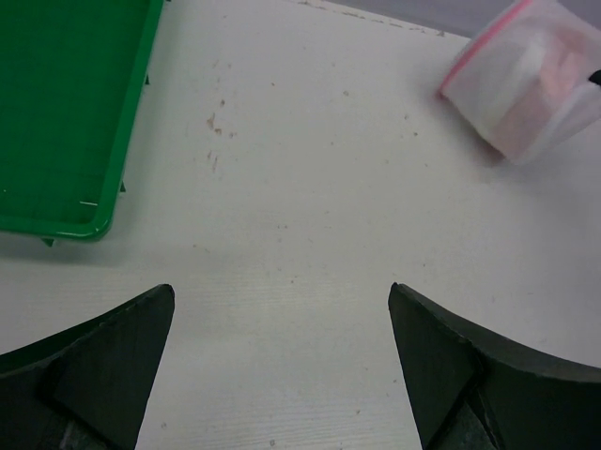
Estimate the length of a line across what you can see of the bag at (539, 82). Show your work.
True size ≈ 16.7 cm
Endpoints: (487, 27), (583, 128)
Size in the image = sqrt((583 - 487)^2 + (128 - 27)^2) = 139 px
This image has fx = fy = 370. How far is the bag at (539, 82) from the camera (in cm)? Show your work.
Distance = focal length * true size / size in the image = 370 * 16.7 / 139 = 44.5 cm
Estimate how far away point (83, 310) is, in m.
0.302
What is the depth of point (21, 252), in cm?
30.1
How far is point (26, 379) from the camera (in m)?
0.066
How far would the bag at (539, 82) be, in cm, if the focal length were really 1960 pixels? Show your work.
Distance = focal length * true size / size in the image = 1960 * 16.7 / 139 = 235.5 cm
